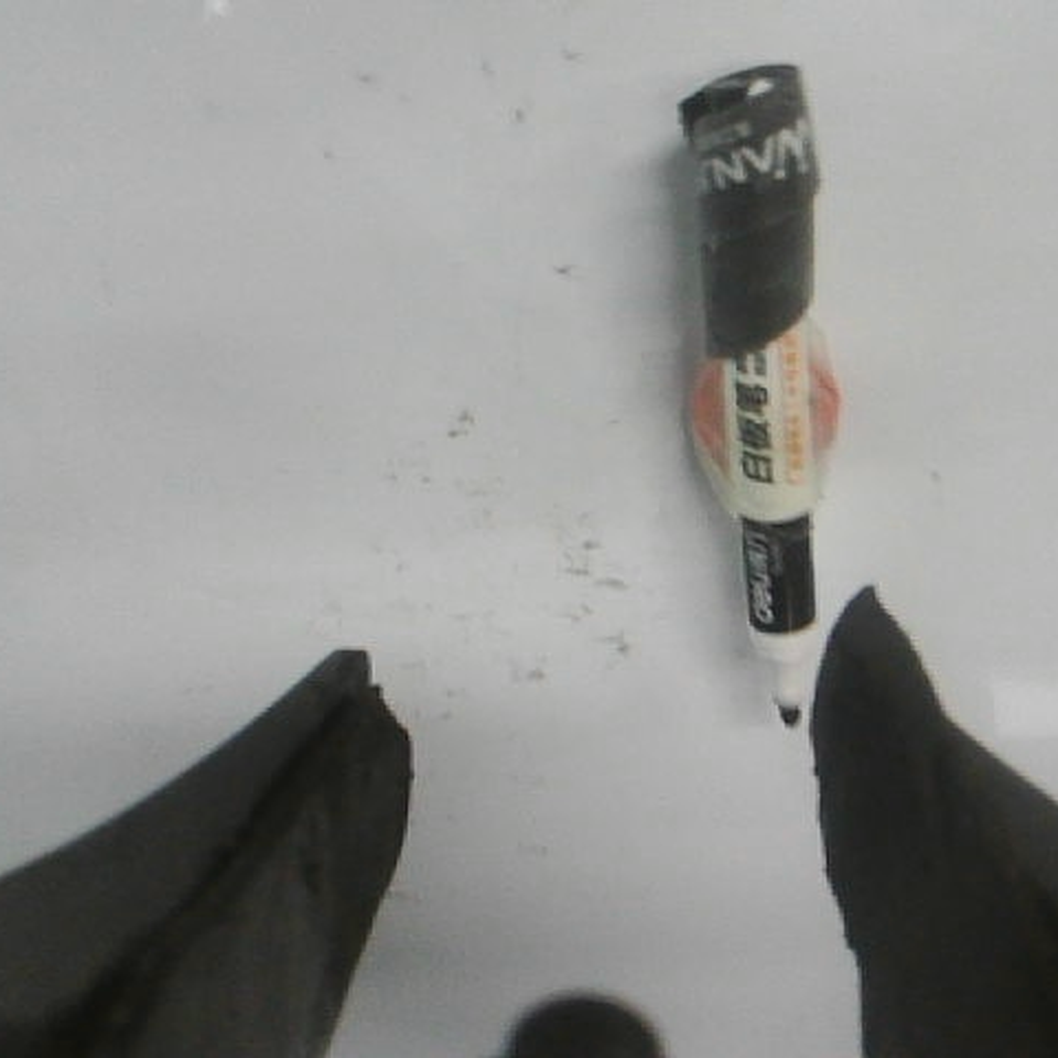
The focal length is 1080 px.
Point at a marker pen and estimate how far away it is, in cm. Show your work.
Position in the image: (765, 402)
Edge pixels: (690, 398), (837, 393)
Span in the image = √((837 - 690)² + (398 - 393)²) = 147 px
Physical span ≈ 2.9 cm
Distance = focal length × physical span / span in the image = 1080 × 2.9 / 147 = 21.3 cm
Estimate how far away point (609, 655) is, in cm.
25.5
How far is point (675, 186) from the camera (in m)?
0.205
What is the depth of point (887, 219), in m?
0.205
